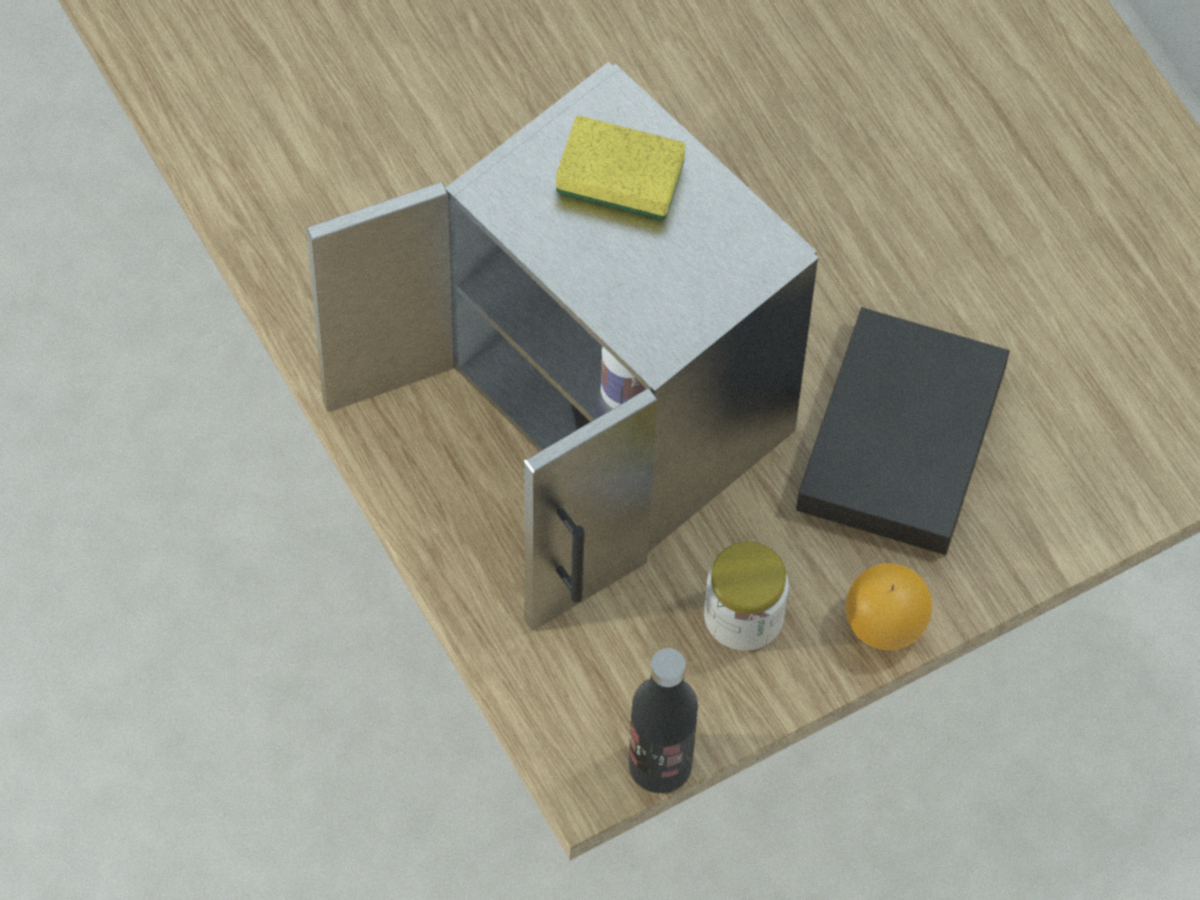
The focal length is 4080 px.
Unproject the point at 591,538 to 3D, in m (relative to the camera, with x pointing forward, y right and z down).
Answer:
(3.762, -0.008, 0.082)

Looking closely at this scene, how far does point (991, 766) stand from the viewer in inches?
189.55

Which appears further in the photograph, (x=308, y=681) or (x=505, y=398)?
(x=308, y=681)

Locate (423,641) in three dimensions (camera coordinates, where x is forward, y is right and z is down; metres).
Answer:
(4.875, -0.211, 0.229)

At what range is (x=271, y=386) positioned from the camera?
502.6 cm

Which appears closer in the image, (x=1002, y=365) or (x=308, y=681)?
(x=1002, y=365)

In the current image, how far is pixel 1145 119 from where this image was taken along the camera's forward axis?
13.552 ft

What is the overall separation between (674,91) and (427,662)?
39.12 inches

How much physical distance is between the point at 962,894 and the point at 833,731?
25.0 centimetres

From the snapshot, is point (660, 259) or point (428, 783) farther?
point (428, 783)

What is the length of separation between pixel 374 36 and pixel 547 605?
2.233ft

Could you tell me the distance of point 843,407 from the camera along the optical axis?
393.2 centimetres

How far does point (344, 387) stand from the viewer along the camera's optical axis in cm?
393.0

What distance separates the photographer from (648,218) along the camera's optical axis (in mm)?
3675

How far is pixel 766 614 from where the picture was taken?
12.441 ft

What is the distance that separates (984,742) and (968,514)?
951mm

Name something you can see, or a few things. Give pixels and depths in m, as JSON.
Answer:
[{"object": "bottle", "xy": [663, 726], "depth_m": 3.659}, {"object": "box", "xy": [902, 431], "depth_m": 3.922}]

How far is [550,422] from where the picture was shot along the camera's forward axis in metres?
3.951
